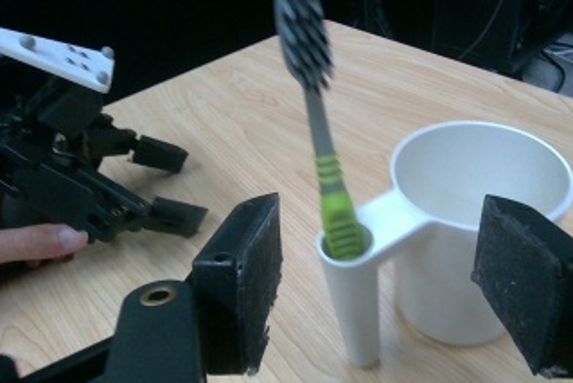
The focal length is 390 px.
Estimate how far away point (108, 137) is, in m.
0.29
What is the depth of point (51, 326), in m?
0.24
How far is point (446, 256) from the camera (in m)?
0.16
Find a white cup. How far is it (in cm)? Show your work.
Pixel: (460, 160)
Edges: (348, 353), (537, 139)
Apparent size = √((537 - 348)² + (353 - 139)²) = 286 px
Physical size ≈ 13.9 cm
Depth = focal length · physical size / apparent size = 390 · 13.9 / 286 = 19.0 cm
